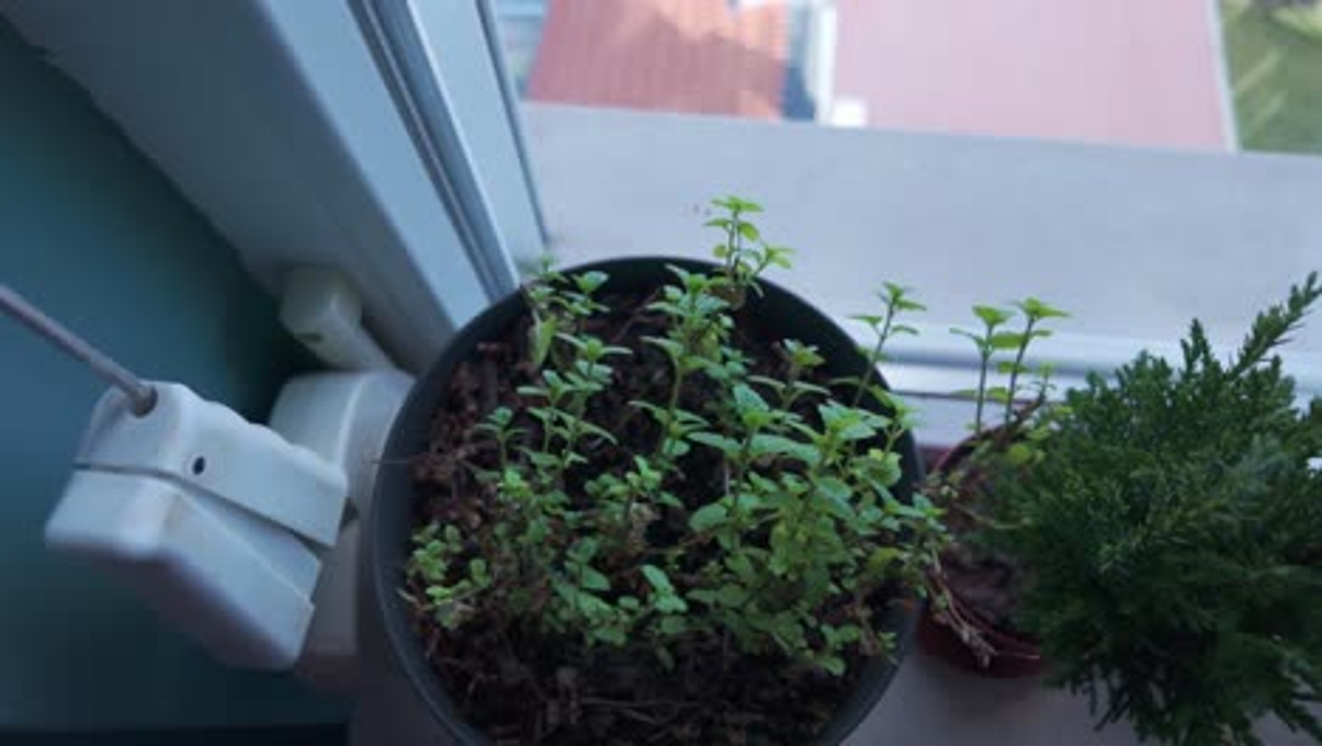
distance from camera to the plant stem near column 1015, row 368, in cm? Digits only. 38.0
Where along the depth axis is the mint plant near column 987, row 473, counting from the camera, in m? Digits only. 0.400
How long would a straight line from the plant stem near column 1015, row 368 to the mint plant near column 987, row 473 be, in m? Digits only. 0.037
